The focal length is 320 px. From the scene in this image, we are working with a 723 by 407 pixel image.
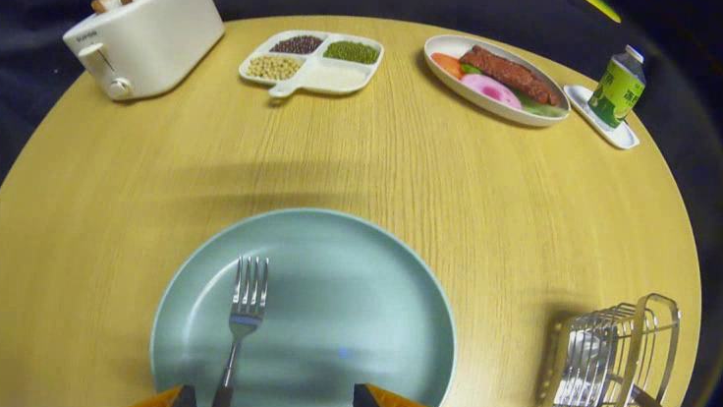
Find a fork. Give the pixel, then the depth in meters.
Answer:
[233,365], 0.174 meters

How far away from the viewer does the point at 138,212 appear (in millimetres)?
244

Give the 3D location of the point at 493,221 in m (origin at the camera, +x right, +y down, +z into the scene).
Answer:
(0.116, 0.012, 0.266)

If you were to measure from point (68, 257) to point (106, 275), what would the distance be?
0.210 ft

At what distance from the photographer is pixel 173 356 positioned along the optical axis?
0.166m

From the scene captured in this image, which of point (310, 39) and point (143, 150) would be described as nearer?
point (143, 150)

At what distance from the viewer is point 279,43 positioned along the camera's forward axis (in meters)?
0.398

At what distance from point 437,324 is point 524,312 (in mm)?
86

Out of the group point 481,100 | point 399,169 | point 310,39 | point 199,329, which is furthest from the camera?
point 310,39

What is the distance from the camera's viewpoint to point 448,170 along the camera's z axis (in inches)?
11.51

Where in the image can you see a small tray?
(617, 138)

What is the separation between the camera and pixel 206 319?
0.190 metres

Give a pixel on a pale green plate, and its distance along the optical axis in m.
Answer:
(366, 295), 0.214 m

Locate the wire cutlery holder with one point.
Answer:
(607, 365)

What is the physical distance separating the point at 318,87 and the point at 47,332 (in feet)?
1.309

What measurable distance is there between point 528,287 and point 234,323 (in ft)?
0.765

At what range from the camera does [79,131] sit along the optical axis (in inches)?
12.61

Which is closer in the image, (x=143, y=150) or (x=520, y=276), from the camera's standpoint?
(x=520, y=276)

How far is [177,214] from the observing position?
246 millimetres

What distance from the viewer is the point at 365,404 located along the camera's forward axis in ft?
0.373

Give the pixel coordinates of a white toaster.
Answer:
(145, 34)

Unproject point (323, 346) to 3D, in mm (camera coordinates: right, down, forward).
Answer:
(-22, 107, 191)
